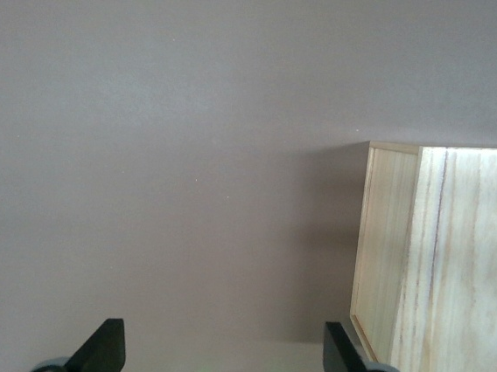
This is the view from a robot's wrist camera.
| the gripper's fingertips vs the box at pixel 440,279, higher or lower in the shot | lower |
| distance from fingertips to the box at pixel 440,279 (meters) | 0.368 |
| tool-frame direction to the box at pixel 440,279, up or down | down |
